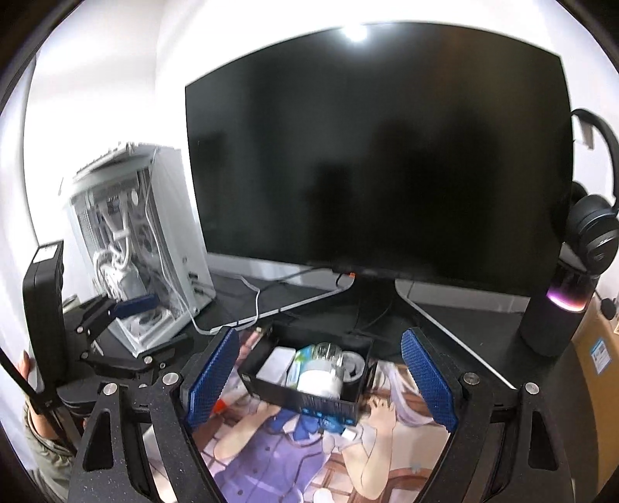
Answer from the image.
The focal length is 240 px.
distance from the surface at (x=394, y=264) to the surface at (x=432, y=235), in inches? They're about 2.6 in apart.
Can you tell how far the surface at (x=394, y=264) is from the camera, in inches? Depth: 12.2 in.
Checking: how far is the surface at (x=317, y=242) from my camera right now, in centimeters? About 34.2 cm.
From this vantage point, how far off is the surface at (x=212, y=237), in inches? Somewhere near 16.9 in.
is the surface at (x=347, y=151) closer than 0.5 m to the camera yes
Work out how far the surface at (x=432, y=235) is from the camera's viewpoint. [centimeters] About 27.1 cm.
